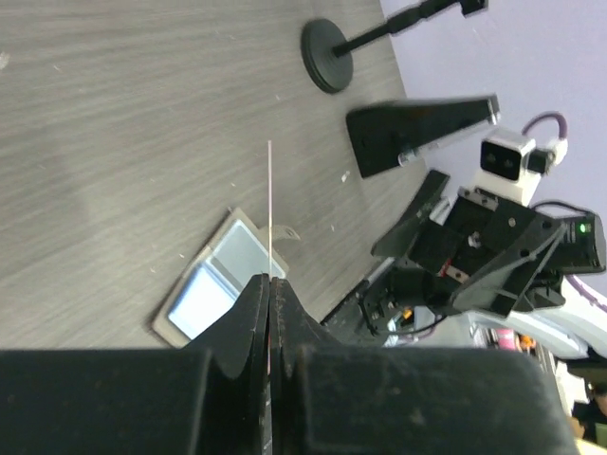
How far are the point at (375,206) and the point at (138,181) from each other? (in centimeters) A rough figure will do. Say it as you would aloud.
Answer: forty-one centimetres
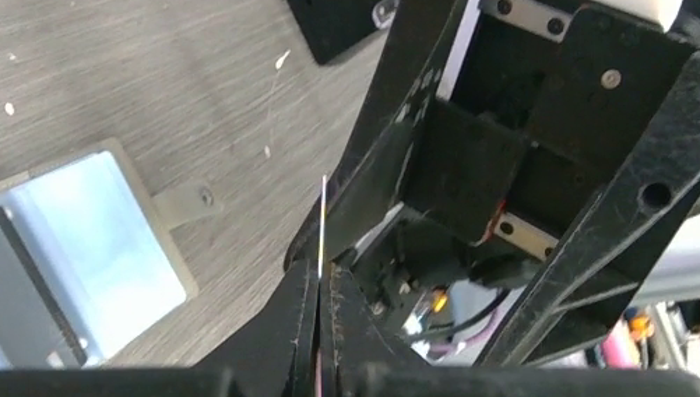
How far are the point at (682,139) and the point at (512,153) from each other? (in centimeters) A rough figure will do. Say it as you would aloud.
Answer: five centimetres
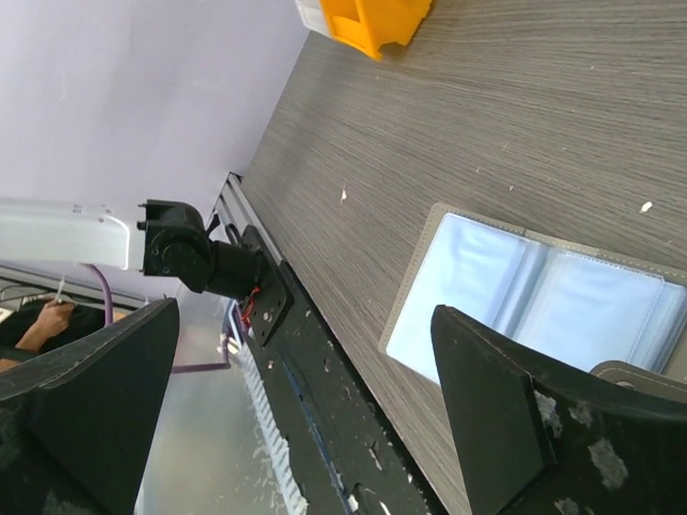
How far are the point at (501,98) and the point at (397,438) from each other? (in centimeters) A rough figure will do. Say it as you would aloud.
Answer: twenty-four centimetres
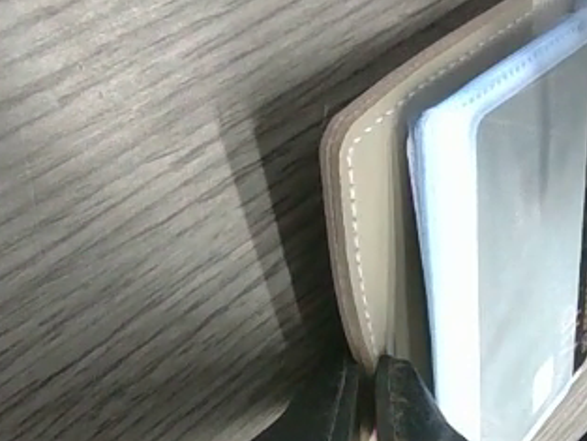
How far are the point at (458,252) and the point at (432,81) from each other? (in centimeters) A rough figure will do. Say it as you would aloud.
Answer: three centimetres
